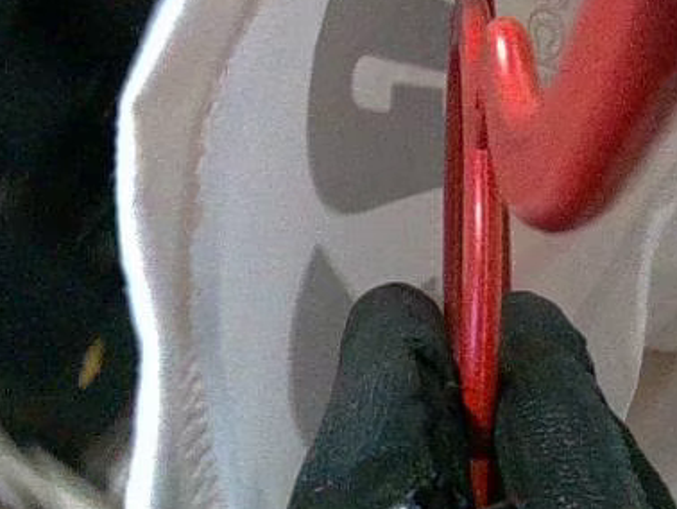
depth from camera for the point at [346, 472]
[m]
Close to 0.063 m.
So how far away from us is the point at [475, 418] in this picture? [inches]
It's about 2.8 in away.
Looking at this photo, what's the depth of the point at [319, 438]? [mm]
70 mm.
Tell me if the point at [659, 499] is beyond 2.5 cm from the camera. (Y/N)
Y.
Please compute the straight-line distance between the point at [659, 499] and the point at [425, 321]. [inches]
The distance is about 1.2 in.
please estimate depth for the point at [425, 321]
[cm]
I'd say 7.9 cm.
